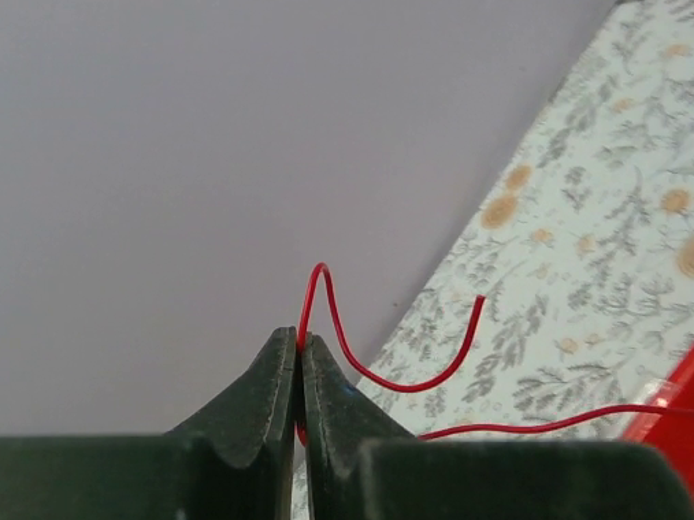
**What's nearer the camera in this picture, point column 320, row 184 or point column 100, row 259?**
point column 100, row 259

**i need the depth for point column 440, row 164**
roughly 55.1 cm

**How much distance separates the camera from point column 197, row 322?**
roughly 47.8 cm

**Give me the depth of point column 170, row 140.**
roughly 43.5 cm

